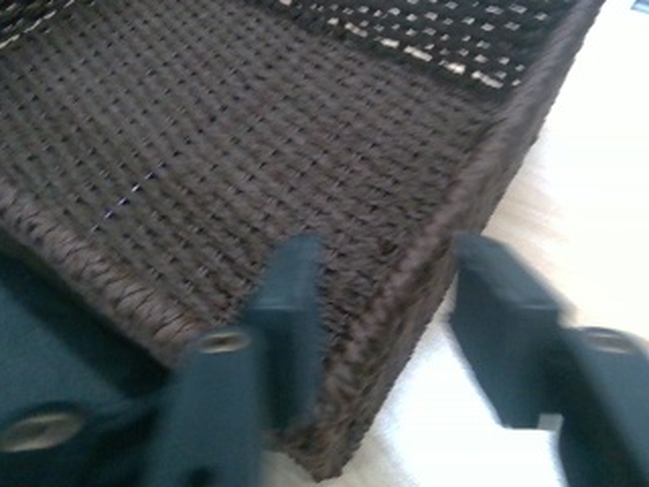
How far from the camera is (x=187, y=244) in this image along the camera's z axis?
0.252m

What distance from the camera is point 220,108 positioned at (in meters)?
0.310

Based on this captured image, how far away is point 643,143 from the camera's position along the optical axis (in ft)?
0.904

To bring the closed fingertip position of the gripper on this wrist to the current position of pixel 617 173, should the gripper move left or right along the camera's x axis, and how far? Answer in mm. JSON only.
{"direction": "right", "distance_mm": 168}

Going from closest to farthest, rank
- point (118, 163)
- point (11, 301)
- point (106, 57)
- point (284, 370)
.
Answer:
point (284, 370) → point (11, 301) → point (118, 163) → point (106, 57)

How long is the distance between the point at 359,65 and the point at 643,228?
0.214m

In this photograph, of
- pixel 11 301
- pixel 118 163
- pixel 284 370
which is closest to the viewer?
pixel 284 370

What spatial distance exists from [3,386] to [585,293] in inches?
11.47

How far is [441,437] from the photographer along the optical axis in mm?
196

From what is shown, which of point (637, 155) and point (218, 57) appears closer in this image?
point (637, 155)

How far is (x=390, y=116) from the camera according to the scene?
28.9cm

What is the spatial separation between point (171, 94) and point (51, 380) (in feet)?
0.668

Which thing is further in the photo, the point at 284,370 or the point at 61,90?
the point at 61,90

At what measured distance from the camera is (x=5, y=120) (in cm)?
31.9

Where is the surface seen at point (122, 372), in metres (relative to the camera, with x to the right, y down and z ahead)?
(-0.095, 0.061, 0.214)

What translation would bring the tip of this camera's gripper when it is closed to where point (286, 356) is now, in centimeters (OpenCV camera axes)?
(-2.1, 1.2, -4.0)

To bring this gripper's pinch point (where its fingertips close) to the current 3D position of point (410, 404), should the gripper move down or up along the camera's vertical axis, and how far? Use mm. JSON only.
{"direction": "down", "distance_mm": 69}

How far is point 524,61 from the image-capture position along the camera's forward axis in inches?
10.56

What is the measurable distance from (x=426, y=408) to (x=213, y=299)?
0.119 metres

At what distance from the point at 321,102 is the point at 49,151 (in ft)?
0.605

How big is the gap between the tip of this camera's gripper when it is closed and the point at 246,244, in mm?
149

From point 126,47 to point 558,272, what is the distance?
352 millimetres

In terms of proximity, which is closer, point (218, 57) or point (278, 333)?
point (278, 333)

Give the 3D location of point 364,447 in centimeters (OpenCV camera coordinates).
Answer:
(1.8, 9.1, 19.6)

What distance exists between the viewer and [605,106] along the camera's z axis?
0.967 ft

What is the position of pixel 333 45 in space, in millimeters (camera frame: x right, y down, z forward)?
(7, -151, 337)

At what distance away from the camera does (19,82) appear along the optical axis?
0.341m
